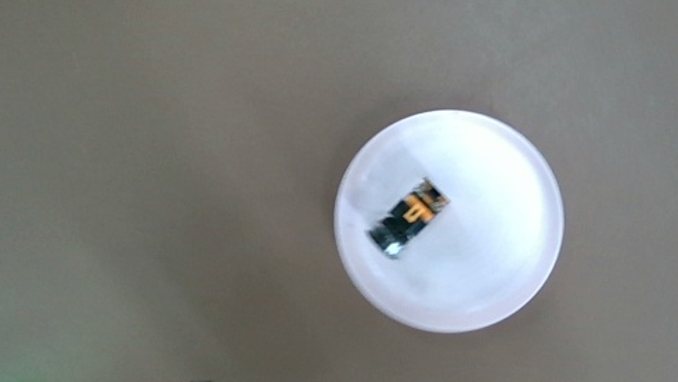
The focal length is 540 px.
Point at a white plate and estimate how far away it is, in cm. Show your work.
Location: (484, 256)
Opposite edges: (335, 221), (562, 221)
Span in the image = 562 − 335 = 227 px
Actual span ≈ 18.6 cm
Depth = focal length × actual span ÷ span in the image = 540 × 18.6 ÷ 227 = 44.2 cm
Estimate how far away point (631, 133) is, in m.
0.428
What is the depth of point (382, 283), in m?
0.463
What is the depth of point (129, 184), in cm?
47.9
